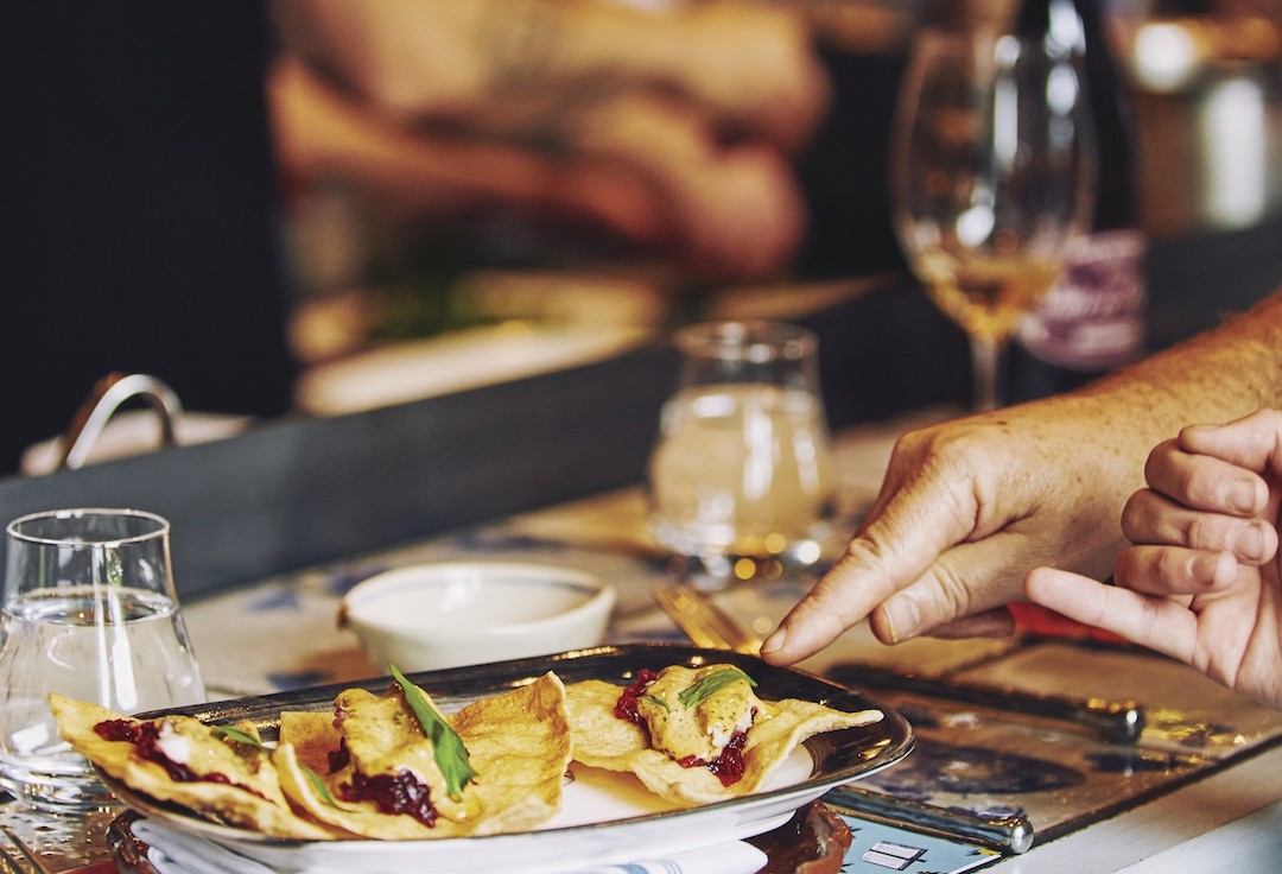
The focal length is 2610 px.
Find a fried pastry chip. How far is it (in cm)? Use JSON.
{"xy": [693, 780], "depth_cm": 79.9}
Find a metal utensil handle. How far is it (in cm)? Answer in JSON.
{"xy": [1007, 698], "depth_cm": 96.2}
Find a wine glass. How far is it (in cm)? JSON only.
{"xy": [991, 179], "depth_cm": 125.1}
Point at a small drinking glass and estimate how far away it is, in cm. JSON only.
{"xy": [742, 456], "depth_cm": 113.2}
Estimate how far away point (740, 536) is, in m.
1.142
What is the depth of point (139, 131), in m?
1.585
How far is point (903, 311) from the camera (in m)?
1.547
